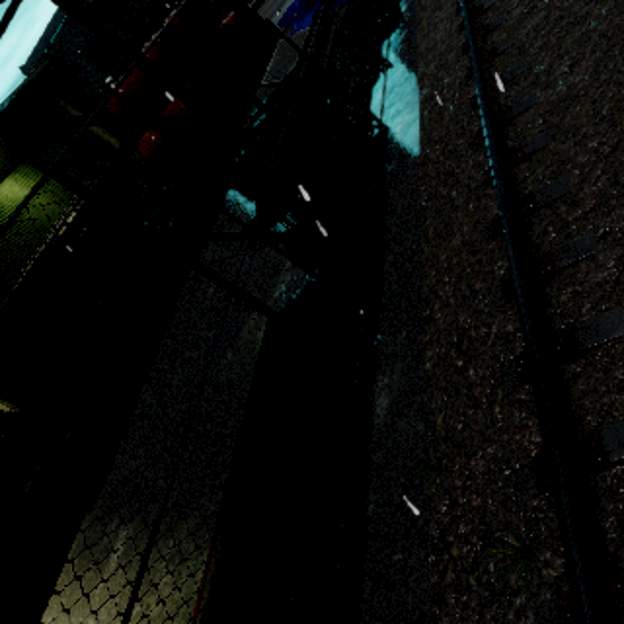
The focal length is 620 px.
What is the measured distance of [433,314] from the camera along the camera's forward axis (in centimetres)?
540

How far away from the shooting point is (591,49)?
213 inches

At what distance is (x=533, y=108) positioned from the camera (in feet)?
18.6

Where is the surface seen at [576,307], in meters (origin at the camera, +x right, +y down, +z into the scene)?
(1.74, -0.05, 3.97)

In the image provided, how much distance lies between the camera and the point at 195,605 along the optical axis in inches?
225

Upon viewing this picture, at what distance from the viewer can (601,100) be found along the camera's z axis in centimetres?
490

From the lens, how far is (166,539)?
24.3 ft

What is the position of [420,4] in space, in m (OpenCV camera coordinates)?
(2.02, -5.68, 10.88)

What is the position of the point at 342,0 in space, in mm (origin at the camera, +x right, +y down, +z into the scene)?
(891, -8709, 16631)

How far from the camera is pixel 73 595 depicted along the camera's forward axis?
8727 mm

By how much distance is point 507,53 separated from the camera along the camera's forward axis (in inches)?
265

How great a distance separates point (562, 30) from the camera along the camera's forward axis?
19.8 feet
